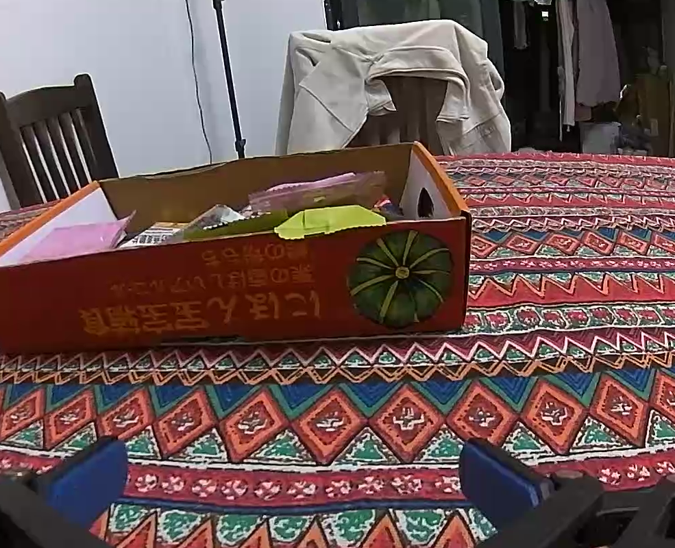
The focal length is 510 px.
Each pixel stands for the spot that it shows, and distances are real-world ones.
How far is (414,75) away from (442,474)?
1143 mm

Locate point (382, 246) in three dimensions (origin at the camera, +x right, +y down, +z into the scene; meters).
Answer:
(0.024, -0.015, 0.270)

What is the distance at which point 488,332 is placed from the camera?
0.291 metres

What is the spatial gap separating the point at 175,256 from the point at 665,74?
13.684 ft

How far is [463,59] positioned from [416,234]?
41.05 inches

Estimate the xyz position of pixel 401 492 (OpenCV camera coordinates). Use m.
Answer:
(0.027, 0.086, 0.190)

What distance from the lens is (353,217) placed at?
271 mm

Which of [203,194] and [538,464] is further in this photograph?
[203,194]

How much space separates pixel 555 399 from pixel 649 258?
0.220 m

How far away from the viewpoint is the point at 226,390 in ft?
0.857

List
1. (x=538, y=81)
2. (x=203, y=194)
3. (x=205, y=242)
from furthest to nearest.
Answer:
1. (x=538, y=81)
2. (x=203, y=194)
3. (x=205, y=242)

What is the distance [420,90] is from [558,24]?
2221mm

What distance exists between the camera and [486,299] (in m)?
0.328

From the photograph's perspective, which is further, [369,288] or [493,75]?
[493,75]

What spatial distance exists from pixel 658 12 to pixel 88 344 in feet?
14.071

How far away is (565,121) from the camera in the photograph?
298.0 centimetres

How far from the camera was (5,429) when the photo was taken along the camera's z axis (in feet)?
0.777

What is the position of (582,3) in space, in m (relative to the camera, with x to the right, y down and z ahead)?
(1.604, -1.773, 2.683)

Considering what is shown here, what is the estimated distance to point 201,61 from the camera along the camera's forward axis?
68.92 inches

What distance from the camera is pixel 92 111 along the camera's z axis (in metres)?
1.161

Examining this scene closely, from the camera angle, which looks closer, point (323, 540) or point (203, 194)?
point (323, 540)

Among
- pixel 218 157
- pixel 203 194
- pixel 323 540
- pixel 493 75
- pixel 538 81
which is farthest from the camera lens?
pixel 538 81

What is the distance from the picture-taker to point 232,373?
0.902 feet
